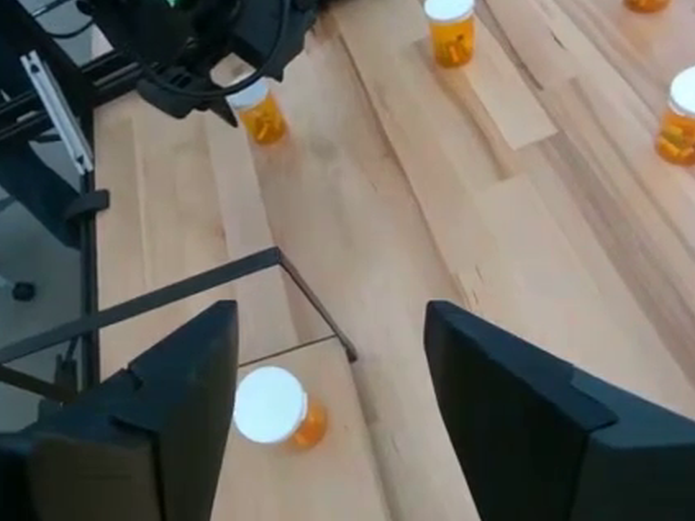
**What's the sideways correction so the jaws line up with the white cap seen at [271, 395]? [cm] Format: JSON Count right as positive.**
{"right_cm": -2.0}

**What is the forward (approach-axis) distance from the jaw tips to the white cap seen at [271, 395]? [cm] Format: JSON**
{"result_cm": 16.8}

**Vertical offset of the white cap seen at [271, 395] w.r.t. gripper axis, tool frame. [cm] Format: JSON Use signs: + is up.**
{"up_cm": -14.9}

